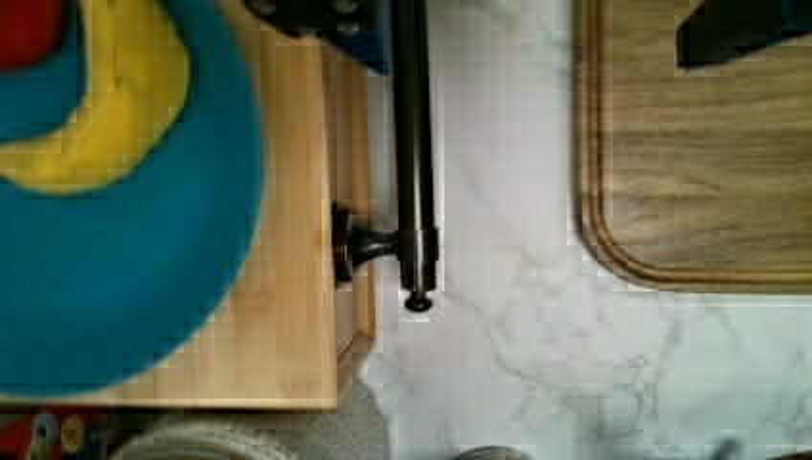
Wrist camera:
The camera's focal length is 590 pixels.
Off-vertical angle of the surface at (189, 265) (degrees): 61
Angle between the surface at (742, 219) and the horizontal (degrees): 0
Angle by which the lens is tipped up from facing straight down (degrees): 9
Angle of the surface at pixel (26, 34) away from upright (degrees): 7
